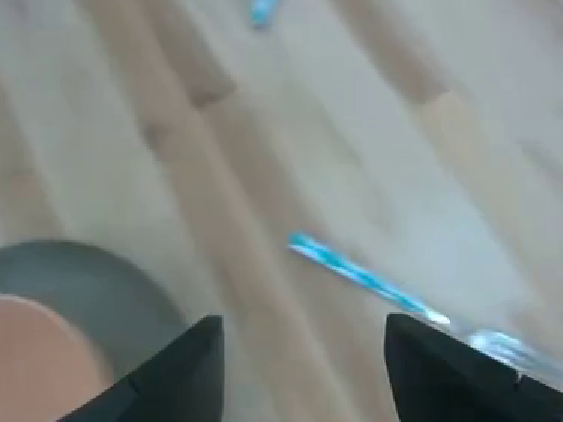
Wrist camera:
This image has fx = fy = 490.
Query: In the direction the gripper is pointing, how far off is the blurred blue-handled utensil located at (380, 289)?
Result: Roughly 18.5 cm.
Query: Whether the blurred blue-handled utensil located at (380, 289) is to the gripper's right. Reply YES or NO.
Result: YES
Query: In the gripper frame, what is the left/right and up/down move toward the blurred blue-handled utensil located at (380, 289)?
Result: Right 6.6 cm, down 7.7 cm.
